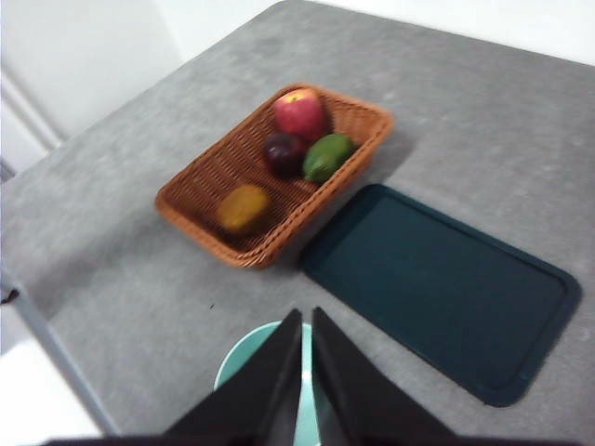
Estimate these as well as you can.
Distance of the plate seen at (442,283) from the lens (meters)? I'd estimate 0.451 meters.
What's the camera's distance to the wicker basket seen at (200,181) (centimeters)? I'd say 57.4 centimeters.
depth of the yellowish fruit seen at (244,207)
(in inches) It's about 20.0 inches away.
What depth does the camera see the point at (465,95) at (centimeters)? Looks like 63.8 centimeters.
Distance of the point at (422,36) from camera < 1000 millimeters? Yes.
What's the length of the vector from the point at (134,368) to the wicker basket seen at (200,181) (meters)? About 0.247 meters, straight-line.
